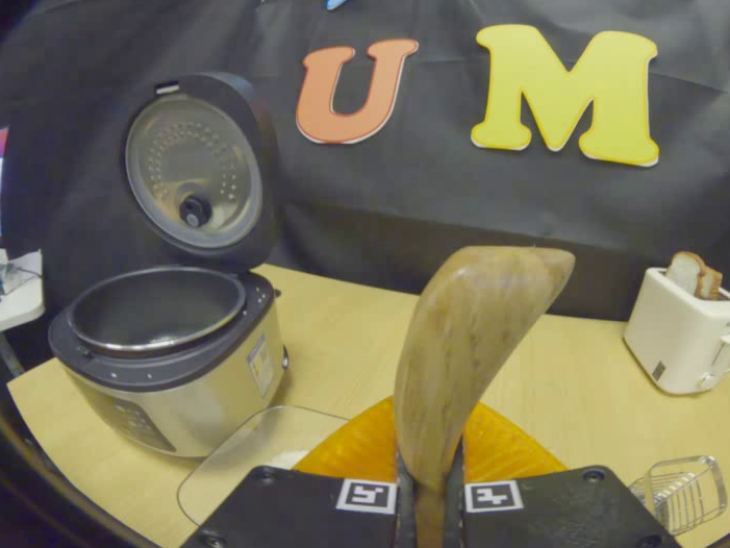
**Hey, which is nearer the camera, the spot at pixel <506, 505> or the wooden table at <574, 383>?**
spot at pixel <506, 505>

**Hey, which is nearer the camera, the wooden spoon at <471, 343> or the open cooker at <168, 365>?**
wooden spoon

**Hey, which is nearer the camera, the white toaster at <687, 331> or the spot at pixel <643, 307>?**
white toaster at <687, 331>

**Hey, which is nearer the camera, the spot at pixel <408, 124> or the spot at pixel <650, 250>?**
spot at pixel <650, 250>

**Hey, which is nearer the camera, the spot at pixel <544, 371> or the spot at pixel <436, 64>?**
spot at pixel <544, 371>

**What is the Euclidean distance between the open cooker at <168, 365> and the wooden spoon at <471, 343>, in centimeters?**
24.4

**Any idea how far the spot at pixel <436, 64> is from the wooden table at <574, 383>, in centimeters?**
73.6

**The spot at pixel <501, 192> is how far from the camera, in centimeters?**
58.5

